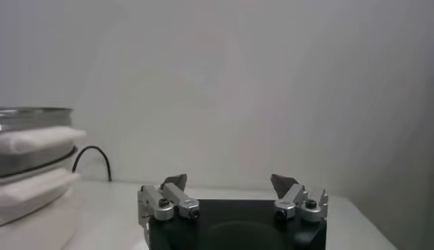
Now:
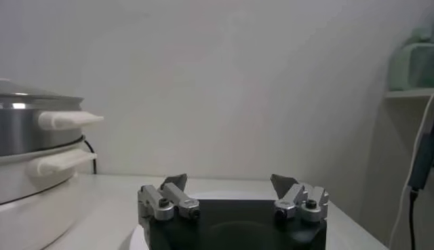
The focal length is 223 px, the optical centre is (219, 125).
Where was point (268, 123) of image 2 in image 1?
[292, 124]
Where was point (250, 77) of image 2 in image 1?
[268, 71]
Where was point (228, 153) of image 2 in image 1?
[246, 160]
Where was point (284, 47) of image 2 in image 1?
[309, 32]
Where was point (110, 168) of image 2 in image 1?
[122, 175]
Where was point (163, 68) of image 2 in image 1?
[170, 68]
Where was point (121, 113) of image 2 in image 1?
[130, 118]
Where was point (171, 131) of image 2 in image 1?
[181, 136]
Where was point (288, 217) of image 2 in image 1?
on the gripper
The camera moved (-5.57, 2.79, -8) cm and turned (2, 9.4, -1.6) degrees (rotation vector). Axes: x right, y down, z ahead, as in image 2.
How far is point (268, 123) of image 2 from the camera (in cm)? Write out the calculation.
In image 1: (292, 124)
Lens distortion: small
Without the rotation = (292, 124) rotated by (-2, -9.4, 1.6) degrees = (253, 133)
Shift in x = 253 - 268 = -15 px
Pixels from centre = 253 - 219 = 34 px
Depth = (focal length · move right - pixels from centre · move ahead) / shift = (223 · (-5.57) - 34 · (-8)) / (-15) = (-1242.11 - (-272)) / (-15) = -970.11 / (-15) = 64.7 cm
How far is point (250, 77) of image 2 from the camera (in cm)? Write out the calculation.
In image 1: (268, 71)
Lens distortion: small
Without the rotation = (268, 71) rotated by (-2, -9.4, 1.6) degrees = (232, 81)
Shift in x = 232 - 250 = -18 px
Pixels from centre = 232 - 219 = 13 px
Depth = (focal length · move right - pixels from centre · move ahead) / shift = (223 · (-5.57) - 13 · (-8)) / (-18) = (-1242.11 - (-104)) / (-18) = -1138.11 / (-18) = 63.2 cm
